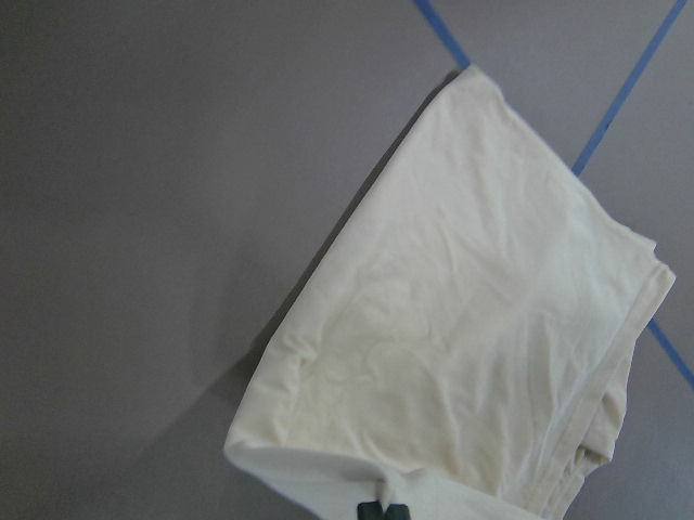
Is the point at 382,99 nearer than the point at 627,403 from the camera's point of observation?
Yes

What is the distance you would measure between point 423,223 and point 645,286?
231 millimetres

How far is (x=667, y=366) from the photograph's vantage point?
479 millimetres

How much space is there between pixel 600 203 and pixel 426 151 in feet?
0.598

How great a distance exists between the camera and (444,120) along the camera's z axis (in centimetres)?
34.2

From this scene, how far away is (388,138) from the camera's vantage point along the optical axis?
0.324 m

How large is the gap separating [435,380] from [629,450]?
24.5 cm

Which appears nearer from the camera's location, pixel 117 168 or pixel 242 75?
pixel 117 168

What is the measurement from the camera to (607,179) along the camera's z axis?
0.425 metres

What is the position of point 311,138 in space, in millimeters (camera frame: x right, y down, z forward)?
(-21, -74, 300)

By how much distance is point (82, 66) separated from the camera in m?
0.243

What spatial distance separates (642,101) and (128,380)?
46.1cm

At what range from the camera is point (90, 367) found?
25.0 centimetres

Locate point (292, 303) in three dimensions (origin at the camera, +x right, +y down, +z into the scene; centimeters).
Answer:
(-3.3, 2.4, 29.8)

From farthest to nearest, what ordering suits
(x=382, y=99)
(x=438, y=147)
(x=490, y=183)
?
(x=490, y=183)
(x=438, y=147)
(x=382, y=99)

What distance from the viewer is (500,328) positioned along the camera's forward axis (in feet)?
1.222

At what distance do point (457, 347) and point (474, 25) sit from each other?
22.5 centimetres

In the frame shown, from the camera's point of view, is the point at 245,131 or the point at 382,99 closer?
the point at 245,131

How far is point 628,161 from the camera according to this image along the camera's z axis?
43.7 cm

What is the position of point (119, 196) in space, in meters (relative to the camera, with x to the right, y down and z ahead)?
(-0.114, -0.033, 0.253)

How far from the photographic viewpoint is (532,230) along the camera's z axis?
0.384 metres

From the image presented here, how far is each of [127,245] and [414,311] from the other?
180mm

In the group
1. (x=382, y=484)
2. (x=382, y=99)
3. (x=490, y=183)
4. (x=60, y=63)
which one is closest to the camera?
(x=382, y=484)
